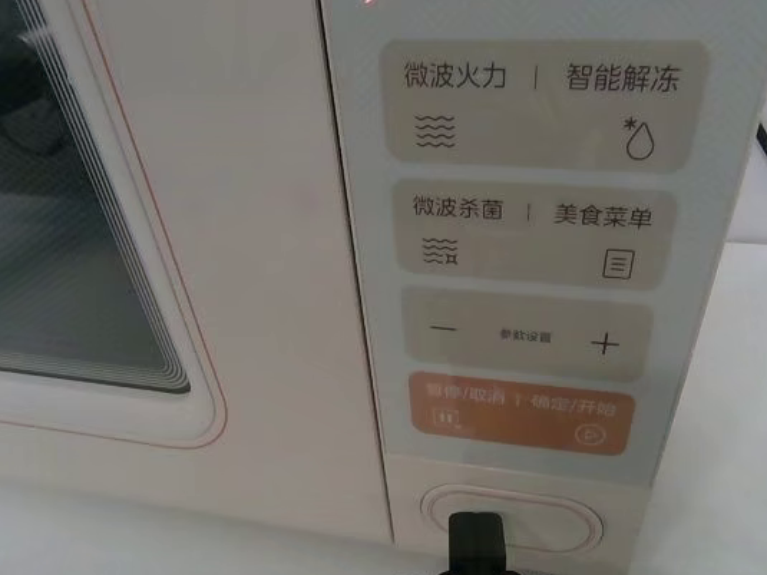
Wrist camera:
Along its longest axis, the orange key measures six centimetres.
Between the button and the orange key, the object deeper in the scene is the button.
